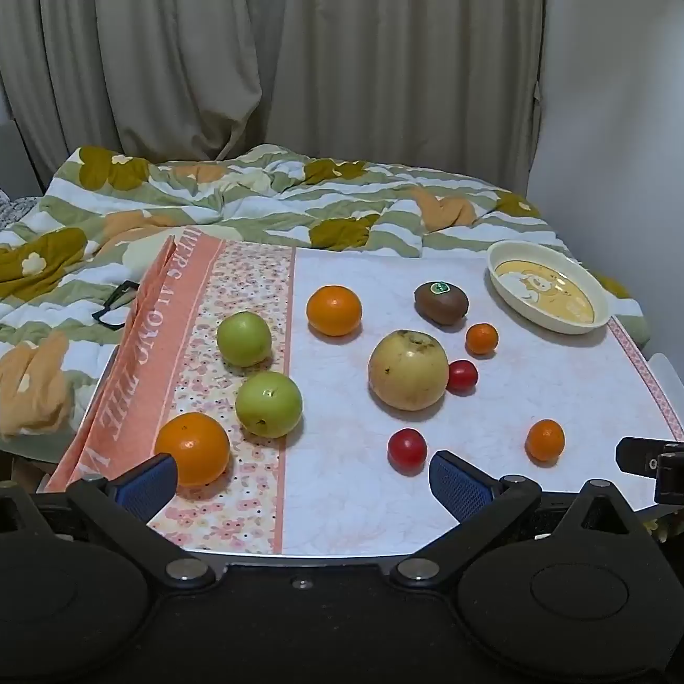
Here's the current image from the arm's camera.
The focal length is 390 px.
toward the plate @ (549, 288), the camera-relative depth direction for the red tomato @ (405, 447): farther
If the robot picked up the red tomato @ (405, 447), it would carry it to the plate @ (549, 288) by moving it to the right in the frame.
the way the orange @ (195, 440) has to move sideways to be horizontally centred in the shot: right.
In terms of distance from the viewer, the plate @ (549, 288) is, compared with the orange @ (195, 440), farther.
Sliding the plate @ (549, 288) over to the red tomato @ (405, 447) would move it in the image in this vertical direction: down.
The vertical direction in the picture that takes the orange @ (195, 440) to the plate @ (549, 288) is up.
